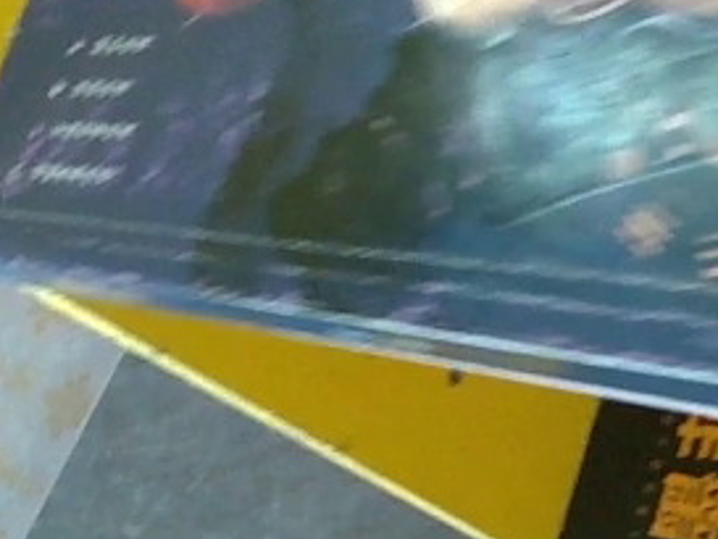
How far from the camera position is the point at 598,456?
0.353 metres

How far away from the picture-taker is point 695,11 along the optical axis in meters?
0.107

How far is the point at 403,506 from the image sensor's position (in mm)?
636

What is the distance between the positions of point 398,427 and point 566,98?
0.184m

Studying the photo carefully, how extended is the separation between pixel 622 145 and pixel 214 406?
0.702 m

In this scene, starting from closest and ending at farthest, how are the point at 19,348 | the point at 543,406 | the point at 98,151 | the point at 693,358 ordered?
the point at 693,358, the point at 98,151, the point at 543,406, the point at 19,348

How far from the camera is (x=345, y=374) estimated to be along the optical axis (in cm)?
27.0

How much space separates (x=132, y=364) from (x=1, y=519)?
17.8 centimetres

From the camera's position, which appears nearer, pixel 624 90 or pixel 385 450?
pixel 624 90

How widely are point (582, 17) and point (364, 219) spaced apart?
0.116 feet

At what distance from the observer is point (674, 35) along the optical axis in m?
0.107

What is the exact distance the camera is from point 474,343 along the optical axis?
0.109 m

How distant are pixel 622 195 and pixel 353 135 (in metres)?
0.042

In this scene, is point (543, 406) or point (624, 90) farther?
point (543, 406)

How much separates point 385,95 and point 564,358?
1.85 inches

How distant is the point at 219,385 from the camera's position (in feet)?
0.797

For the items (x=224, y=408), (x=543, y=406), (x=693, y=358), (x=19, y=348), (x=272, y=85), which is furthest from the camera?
(x=19, y=348)

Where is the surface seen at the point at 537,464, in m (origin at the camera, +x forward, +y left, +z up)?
(0.338, -0.060, -0.065)

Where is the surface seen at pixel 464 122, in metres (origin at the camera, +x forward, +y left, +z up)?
(0.122, -0.013, 0.018)

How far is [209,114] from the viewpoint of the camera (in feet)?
0.510

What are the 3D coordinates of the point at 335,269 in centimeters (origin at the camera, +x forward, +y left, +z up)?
(12.5, 0.2, 0.0)

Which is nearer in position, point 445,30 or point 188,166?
point 445,30

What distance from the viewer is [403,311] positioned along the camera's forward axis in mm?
116
